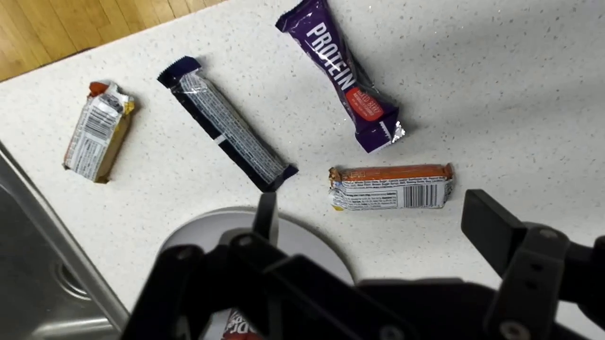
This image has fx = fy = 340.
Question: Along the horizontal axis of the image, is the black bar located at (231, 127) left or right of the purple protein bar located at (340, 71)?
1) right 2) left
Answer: 2

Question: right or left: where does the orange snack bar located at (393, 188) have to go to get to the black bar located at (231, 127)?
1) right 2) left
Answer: 2

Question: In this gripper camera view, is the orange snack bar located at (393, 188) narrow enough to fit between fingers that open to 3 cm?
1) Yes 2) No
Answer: 2

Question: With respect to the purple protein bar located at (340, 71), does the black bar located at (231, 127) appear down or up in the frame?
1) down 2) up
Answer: 1

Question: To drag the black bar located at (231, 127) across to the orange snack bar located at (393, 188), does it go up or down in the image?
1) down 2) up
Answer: 1

